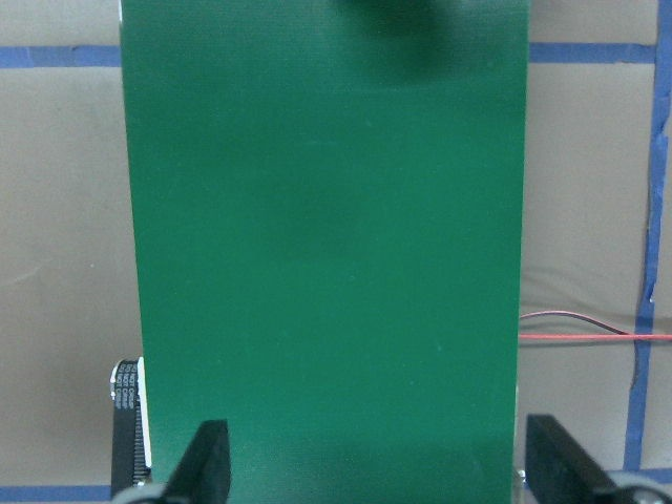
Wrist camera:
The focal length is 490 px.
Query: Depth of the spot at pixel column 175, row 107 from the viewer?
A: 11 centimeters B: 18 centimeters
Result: B
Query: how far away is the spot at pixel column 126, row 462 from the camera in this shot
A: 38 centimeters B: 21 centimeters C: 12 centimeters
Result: B
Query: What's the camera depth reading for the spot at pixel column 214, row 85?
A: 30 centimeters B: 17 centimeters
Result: B
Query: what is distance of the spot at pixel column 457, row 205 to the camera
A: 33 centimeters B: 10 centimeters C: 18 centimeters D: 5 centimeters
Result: C
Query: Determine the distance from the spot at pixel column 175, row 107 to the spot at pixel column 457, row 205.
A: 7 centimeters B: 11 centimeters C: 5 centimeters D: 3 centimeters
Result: B
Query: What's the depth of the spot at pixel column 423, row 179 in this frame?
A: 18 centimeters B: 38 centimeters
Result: A
